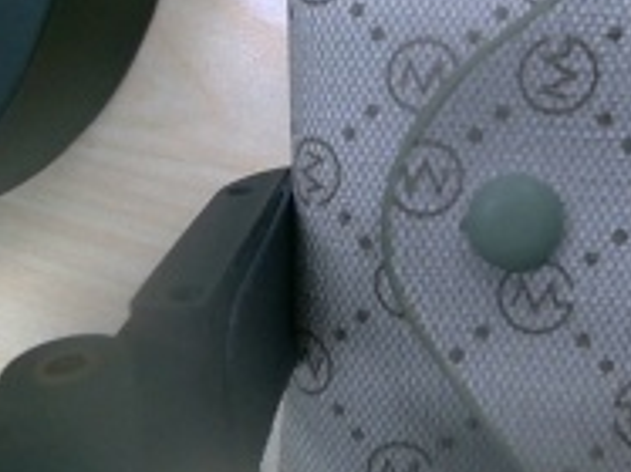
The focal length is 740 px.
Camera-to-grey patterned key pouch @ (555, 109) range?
2.9 inches.
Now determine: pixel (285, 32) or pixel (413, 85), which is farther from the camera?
Pixel (285, 32).
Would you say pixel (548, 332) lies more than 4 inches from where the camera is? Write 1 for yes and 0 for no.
0
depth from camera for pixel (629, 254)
2.9 inches.
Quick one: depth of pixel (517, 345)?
3.2 inches.
